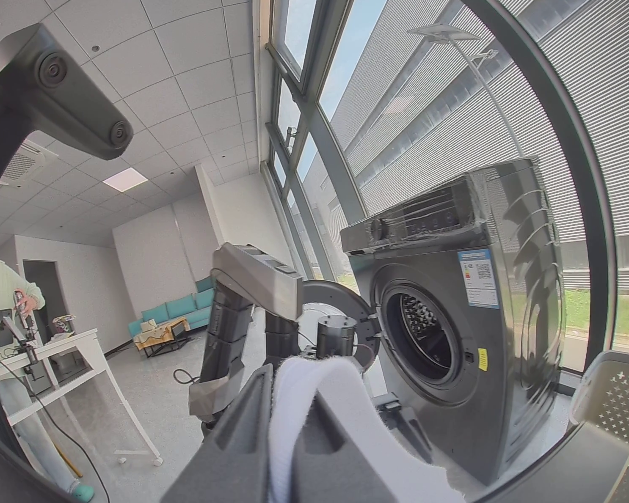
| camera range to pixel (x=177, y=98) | 195.9 cm |
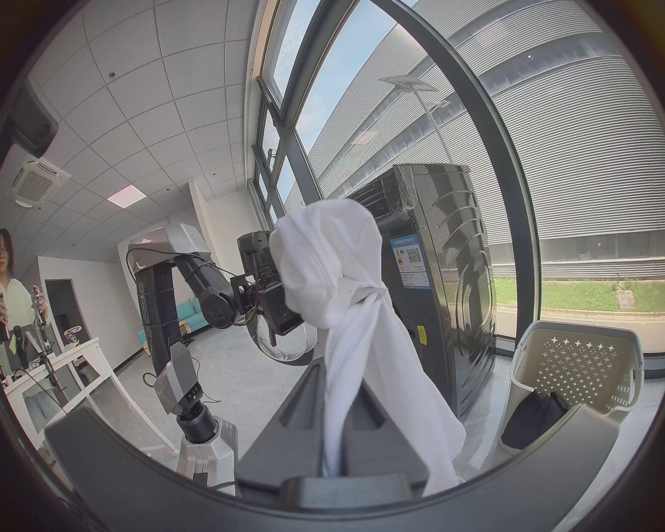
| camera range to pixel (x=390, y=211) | 32.5 cm |
